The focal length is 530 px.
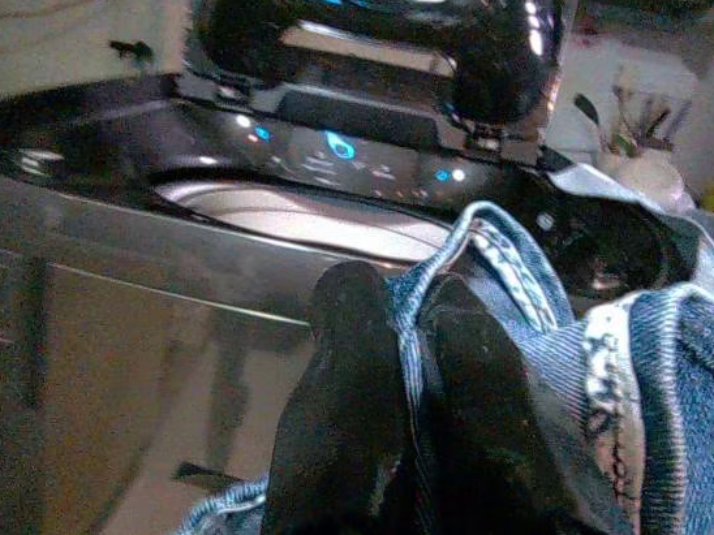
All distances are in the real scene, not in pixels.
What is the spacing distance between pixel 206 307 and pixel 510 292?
0.20 meters

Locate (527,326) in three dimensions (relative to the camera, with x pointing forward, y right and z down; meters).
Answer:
(0.112, 0.036, 0.012)

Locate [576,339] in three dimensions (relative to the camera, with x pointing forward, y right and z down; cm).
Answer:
(8.9, 3.7, 1.2)

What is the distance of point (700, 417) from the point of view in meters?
0.09

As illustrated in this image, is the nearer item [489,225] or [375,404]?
[375,404]

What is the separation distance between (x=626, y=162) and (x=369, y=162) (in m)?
0.71

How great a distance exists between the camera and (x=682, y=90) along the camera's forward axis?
4.408ft

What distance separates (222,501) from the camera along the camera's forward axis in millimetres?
87

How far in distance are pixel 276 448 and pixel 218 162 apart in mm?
595

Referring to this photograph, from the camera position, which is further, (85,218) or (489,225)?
(85,218)

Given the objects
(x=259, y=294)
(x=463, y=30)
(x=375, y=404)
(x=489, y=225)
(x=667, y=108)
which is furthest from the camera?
(x=667, y=108)

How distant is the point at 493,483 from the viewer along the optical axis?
0.190 feet

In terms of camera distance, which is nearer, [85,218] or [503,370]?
[503,370]

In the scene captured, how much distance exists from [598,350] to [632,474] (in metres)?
0.02

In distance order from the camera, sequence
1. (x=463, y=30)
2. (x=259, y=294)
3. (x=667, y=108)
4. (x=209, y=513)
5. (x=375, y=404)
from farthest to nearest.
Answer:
(x=667, y=108), (x=463, y=30), (x=259, y=294), (x=209, y=513), (x=375, y=404)

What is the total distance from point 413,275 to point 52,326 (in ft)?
0.90

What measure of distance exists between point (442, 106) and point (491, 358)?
0.62 m

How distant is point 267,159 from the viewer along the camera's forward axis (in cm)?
62.8

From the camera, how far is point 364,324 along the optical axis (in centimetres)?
7.5

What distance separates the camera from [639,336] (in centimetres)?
8.3

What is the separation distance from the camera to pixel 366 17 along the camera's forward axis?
622 mm

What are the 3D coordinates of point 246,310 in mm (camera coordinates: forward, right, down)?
(280, -58, 23)

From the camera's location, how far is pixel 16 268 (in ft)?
0.95
